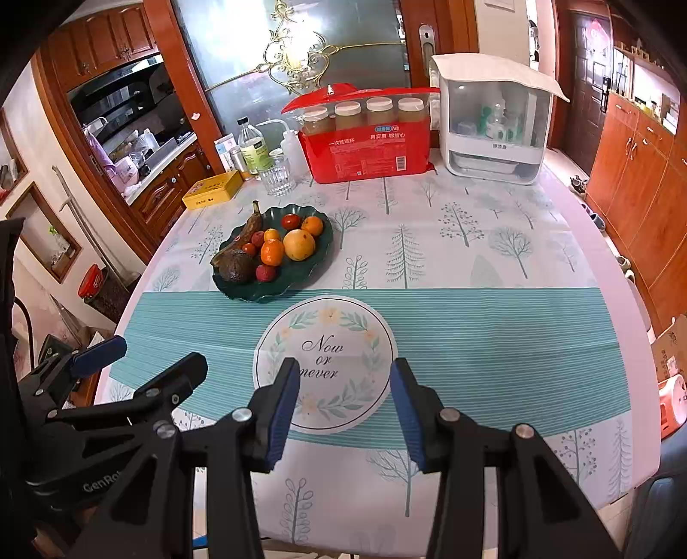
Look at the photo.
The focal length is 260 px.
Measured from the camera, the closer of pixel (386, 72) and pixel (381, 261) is pixel (381, 261).
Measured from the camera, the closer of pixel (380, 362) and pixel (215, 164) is pixel (380, 362).
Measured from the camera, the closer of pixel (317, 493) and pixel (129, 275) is pixel (317, 493).
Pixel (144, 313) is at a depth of 470 mm.
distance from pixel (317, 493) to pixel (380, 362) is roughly 186 mm
